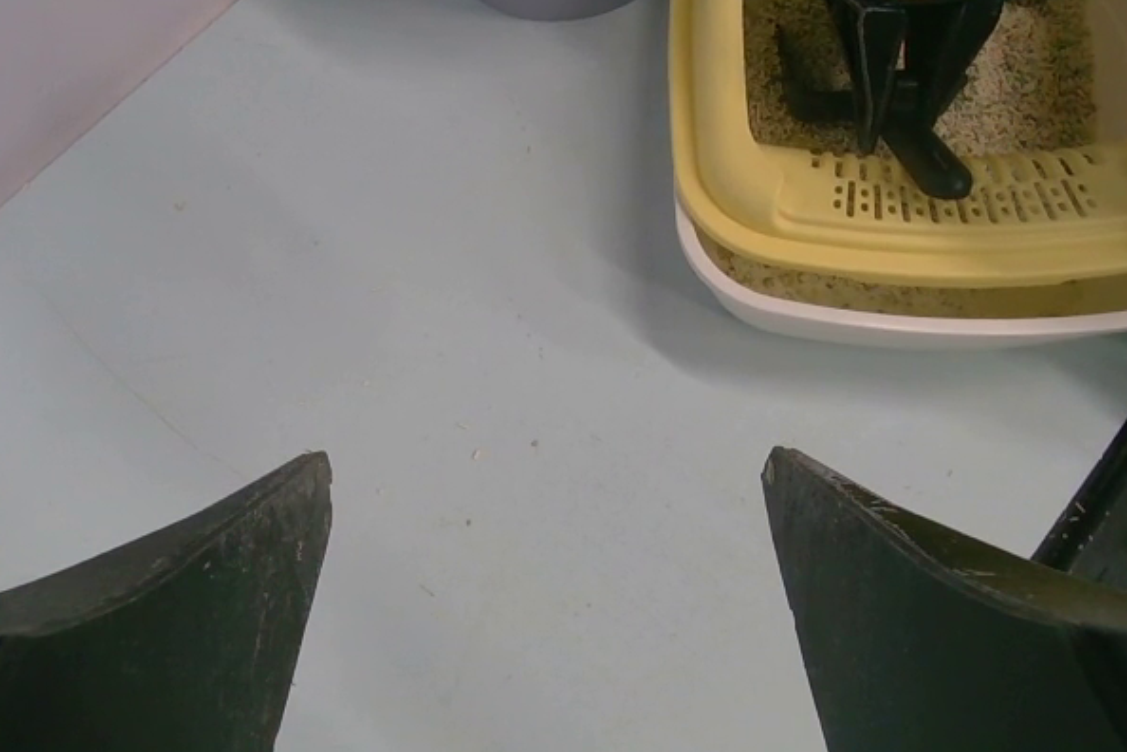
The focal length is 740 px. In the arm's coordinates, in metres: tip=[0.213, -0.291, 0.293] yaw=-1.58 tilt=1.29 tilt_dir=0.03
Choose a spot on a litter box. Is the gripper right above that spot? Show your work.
Litter box: pixel (1055, 230)
Spot straight below the gripper: (623, 614)
Gap right in the image: about 0.215 m
Gap up in the image: about 0.158 m
Image right, in the arm's axes = (cos(yaw), sin(yaw)) = (cos(-1.58), sin(-1.58)) = (-0.009, -1.000)
Image up, in the arm's axes = (-sin(yaw), cos(yaw)) = (1.000, -0.009)
Move = gap right * image right + gap up * image up = 0.215 * (-0.009, -1.000) + 0.158 * (1.000, -0.009) = (0.156, -0.216) m
Target = tip + move = (0.213, -0.291) + (0.156, -0.216) = (0.369, -0.507) m
Length of the move = sqrt(0.156^2 + (-0.216)^2) = 0.266 m
Lined up (within 0.02 m)? 0.266 >= 0.02, so no
